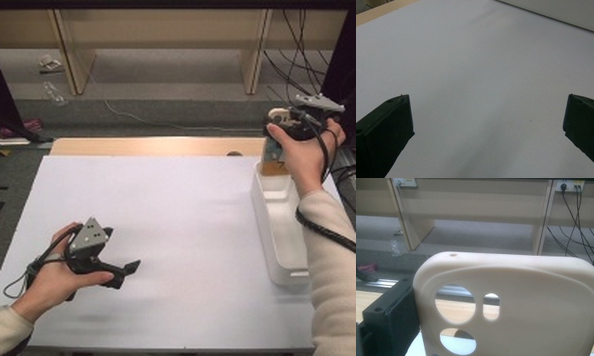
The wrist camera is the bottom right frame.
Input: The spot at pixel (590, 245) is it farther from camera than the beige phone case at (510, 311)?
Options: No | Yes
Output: Yes
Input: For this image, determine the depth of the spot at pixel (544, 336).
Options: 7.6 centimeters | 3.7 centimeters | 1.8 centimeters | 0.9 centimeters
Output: 7.6 centimeters
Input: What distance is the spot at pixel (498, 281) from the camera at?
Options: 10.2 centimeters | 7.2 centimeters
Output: 7.2 centimeters
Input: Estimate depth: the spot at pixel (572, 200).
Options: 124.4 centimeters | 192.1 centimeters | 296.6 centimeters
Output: 124.4 centimeters
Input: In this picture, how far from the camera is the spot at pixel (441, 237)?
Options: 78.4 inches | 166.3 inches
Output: 78.4 inches
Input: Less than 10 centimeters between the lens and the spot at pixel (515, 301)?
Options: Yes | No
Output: Yes
